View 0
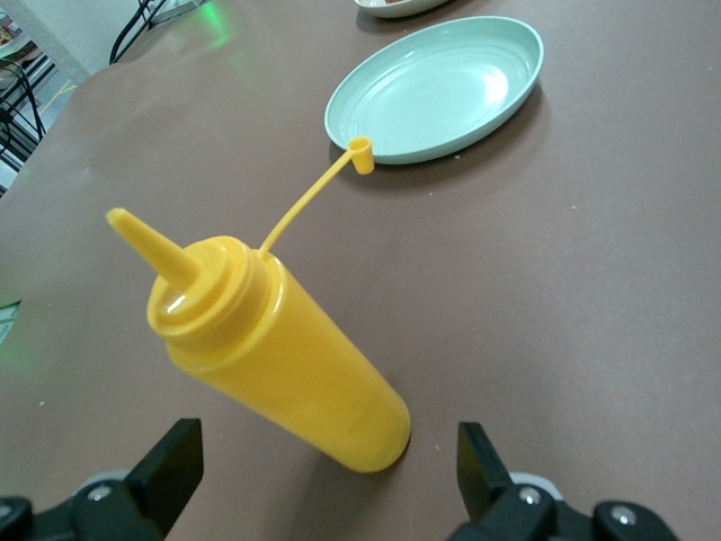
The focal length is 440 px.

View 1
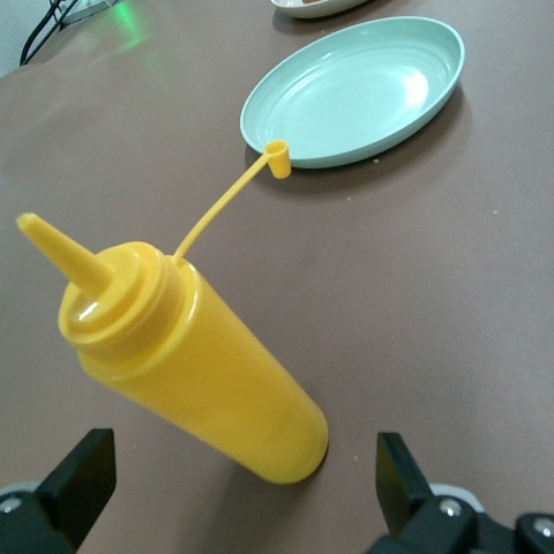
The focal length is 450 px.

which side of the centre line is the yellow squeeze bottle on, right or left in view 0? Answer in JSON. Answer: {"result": "left"}
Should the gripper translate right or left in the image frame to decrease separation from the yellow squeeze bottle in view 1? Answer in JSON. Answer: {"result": "left"}
